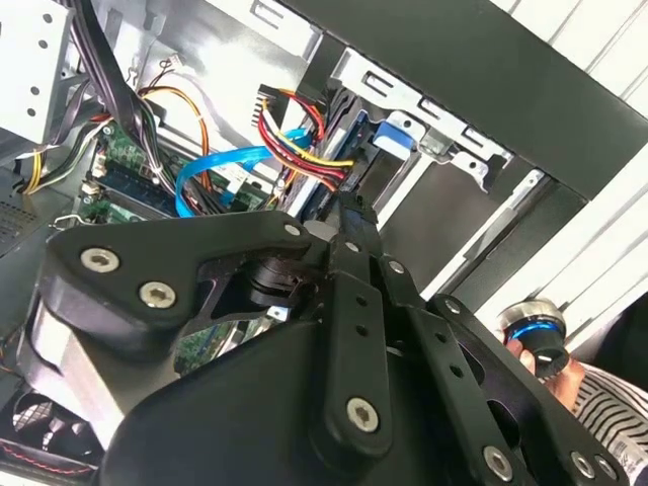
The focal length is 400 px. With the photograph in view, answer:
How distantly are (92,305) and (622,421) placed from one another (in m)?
0.659

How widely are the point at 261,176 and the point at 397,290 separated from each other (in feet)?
0.838

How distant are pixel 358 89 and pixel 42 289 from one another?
12.5cm

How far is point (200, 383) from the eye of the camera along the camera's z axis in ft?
0.208

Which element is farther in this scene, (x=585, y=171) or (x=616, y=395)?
(x=616, y=395)

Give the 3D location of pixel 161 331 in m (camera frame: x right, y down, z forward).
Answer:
(-0.026, 0.015, 0.066)

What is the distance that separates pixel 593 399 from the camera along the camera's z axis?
0.556 meters

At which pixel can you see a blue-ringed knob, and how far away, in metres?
(534, 331), 0.404 metres

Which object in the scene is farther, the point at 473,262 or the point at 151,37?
the point at 151,37

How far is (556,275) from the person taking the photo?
15.94 inches

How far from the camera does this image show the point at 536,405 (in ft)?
0.298

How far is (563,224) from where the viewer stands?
0.575ft

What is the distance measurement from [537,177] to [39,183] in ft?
1.216

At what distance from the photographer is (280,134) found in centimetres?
18.6

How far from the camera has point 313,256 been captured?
117mm

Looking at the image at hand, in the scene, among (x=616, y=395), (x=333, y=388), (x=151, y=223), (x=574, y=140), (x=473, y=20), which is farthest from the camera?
(x=616, y=395)

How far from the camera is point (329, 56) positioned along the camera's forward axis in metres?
0.148

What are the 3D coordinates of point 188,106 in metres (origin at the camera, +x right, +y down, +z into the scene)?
(-0.106, -0.107, 0.319)
